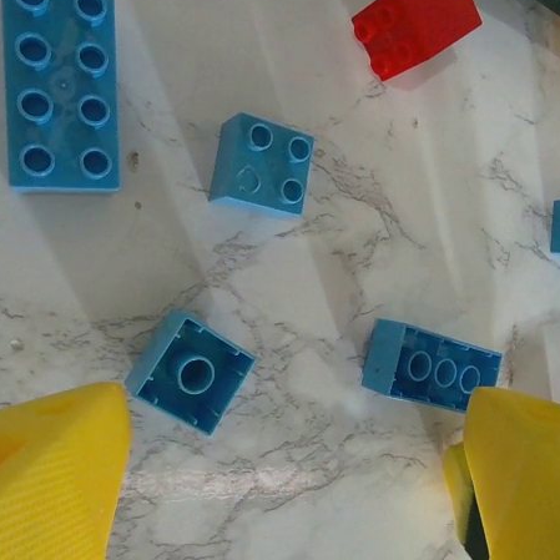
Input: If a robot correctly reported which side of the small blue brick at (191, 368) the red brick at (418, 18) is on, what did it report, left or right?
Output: Right.
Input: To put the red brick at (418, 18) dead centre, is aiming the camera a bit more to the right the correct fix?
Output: Yes.
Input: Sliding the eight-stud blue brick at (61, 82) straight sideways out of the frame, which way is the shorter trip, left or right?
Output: Left.
